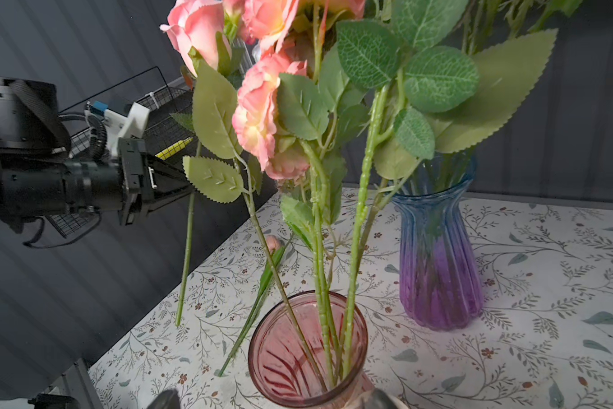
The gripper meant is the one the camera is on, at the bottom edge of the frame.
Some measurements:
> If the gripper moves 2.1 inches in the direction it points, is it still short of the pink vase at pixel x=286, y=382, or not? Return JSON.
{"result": true}
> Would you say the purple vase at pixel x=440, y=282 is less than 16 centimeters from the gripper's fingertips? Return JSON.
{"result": false}
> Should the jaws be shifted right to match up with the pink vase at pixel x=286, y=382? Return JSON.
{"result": true}
